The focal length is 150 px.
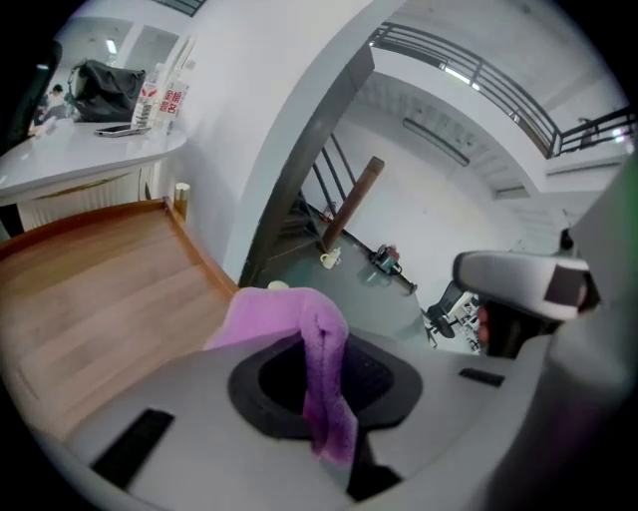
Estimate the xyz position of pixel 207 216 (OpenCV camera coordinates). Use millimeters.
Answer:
(-379, -134, 434)

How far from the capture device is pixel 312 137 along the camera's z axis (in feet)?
1.300

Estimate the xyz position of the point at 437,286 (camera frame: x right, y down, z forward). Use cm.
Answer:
(248.8, 66.7, 268.7)

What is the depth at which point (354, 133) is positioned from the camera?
2.546m

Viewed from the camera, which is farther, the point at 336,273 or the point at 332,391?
the point at 336,273

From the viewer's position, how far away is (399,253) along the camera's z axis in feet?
9.383

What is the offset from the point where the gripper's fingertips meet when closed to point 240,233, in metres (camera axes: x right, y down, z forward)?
(-0.257, -0.124, 0.331)

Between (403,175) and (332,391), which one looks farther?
(403,175)

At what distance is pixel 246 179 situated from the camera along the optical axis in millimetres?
333

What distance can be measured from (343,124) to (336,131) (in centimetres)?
21.3

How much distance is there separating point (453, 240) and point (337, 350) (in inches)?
136.92

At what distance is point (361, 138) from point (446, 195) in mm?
2002

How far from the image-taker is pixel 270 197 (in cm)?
44.6

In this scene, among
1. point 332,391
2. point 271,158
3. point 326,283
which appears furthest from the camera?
point 326,283

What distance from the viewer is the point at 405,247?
109.77 inches

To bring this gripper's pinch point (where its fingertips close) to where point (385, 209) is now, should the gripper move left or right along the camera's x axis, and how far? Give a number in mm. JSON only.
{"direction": "right", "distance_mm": 1287}

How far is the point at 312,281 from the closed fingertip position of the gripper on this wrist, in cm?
132.6

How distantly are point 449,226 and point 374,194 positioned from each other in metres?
1.608

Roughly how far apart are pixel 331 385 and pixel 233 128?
559 mm

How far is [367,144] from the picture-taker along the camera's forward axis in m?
2.537

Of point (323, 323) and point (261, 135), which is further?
point (261, 135)

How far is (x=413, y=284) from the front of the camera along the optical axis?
2.870m

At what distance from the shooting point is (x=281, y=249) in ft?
4.073

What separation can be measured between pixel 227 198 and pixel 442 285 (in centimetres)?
372.7

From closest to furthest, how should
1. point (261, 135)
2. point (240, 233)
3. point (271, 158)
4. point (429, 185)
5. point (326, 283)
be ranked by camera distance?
point (261, 135)
point (271, 158)
point (240, 233)
point (326, 283)
point (429, 185)

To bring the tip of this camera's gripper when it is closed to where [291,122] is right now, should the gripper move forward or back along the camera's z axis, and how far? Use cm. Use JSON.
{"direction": "forward", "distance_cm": 19.3}

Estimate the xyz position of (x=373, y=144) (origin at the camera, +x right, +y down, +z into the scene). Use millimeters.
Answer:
(1063, -2210, 2496)
